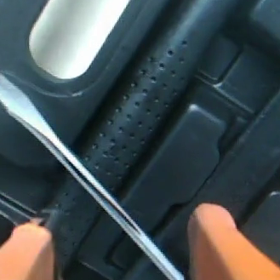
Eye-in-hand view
forward distance from the jaw tips along the tool axis to the flat screwdriver blade @ [72, 163]	1.0 inches
sideways alignment to the flat screwdriver blade @ [72, 163]	left: 0.7 inches
Fingers up or down in cam image for the flat screwdriver blade @ [72, 163]	up
